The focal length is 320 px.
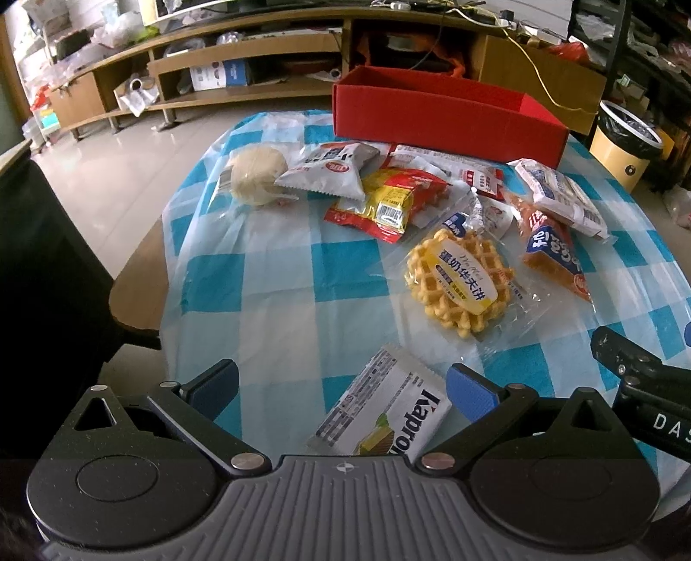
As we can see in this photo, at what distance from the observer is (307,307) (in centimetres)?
23.3

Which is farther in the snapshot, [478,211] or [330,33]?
[330,33]

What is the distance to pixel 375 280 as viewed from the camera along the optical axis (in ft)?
0.802

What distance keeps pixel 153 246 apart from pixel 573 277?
1.309ft

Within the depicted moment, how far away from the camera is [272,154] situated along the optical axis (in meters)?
0.277

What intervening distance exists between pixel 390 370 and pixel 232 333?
0.114m

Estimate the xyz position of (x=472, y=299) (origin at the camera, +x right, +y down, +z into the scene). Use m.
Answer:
(0.086, 0.005, 0.205)

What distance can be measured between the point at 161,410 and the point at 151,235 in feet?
0.990

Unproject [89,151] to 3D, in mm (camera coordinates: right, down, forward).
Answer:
(-1191, -656, 1046)

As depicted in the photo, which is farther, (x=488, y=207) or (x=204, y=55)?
(x=204, y=55)

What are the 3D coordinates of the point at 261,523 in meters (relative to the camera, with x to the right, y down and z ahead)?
(-0.014, 0.038, 0.042)

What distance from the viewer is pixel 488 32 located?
643mm

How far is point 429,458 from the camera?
6.1 centimetres

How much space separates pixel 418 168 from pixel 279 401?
26.0 centimetres

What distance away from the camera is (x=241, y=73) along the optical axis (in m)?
0.883

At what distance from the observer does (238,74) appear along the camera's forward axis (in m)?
0.888

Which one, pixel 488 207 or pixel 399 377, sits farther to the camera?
pixel 488 207

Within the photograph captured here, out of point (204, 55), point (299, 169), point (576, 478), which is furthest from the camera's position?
point (204, 55)

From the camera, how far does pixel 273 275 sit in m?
0.248

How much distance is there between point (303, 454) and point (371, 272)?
14.1cm

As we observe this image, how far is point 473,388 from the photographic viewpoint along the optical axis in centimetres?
11.0

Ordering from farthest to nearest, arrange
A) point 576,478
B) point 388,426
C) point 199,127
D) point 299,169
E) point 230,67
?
point 199,127 → point 230,67 → point 299,169 → point 388,426 → point 576,478

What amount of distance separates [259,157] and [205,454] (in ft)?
0.882
